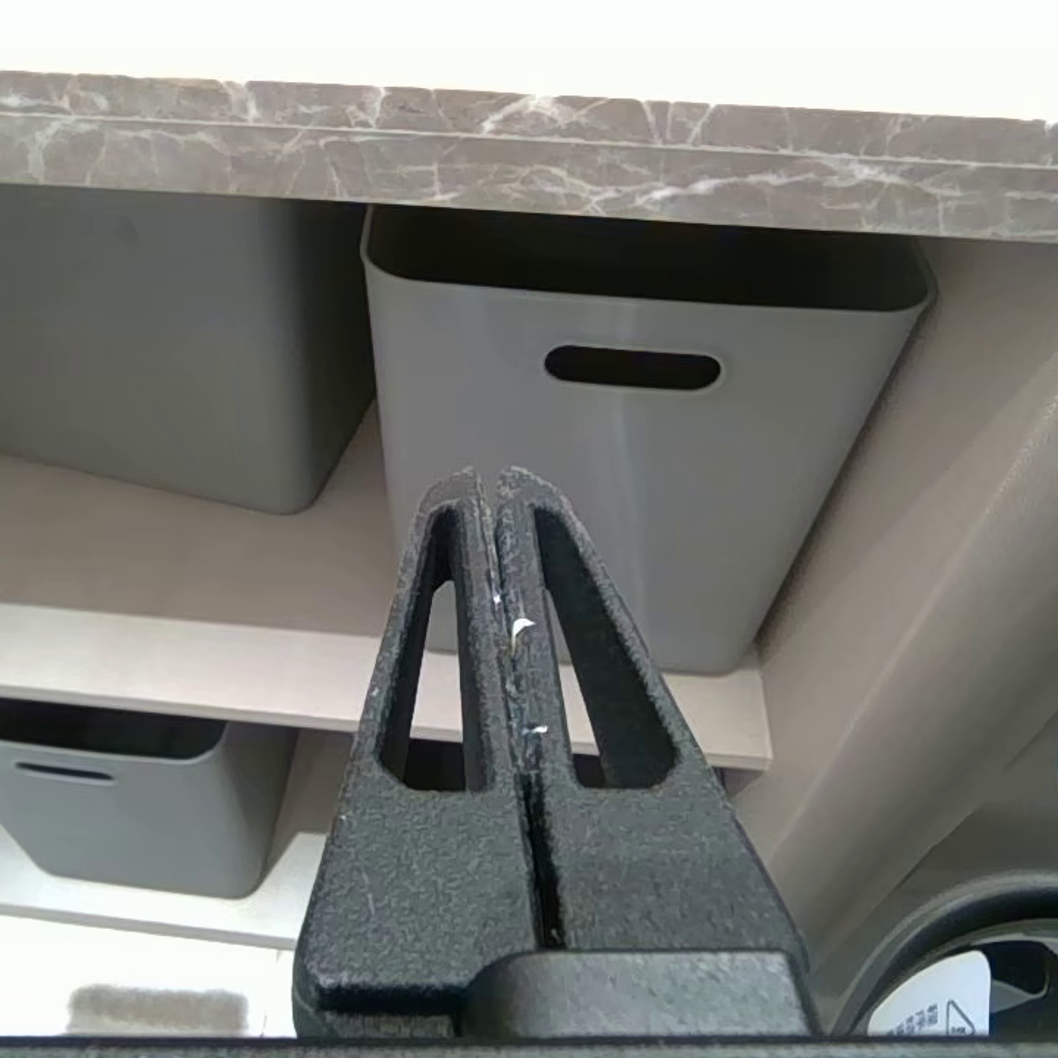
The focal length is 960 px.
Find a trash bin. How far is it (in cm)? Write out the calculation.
Position in the image: (647, 357)
Edge pixels: (382, 428), (844, 457)
Span in pixels = sqrt((844 - 382)^2 + (457 - 428)^2) = 463 px
True span ≈ 23.4 cm
Depth = focal length * true span / span in pixels = 960 * 23.4 / 463 = 48.5 cm
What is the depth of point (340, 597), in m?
0.695
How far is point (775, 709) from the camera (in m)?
0.603
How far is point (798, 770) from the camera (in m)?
0.556
